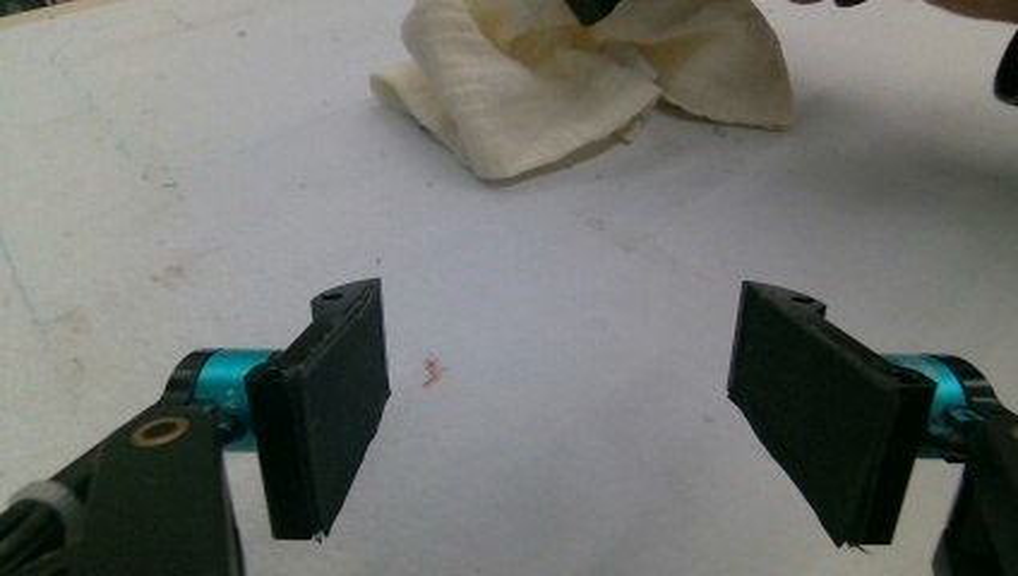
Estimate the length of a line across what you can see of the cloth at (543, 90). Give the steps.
True size ≈ 20.7 cm
Opposite edges: (373, 90), (788, 90)
Apparent size = 788 - 373 = 415 px
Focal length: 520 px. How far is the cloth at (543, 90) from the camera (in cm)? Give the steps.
Depth = focal length * true size / apparent size = 520 * 20.7 / 415 = 25.9 cm
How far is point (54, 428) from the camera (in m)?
0.153
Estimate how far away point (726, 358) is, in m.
0.176
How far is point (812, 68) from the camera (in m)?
0.306
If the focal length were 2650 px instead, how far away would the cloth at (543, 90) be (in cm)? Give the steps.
Depth = focal length * true size / apparent size = 2650 * 20.7 / 415 = 132.2 cm
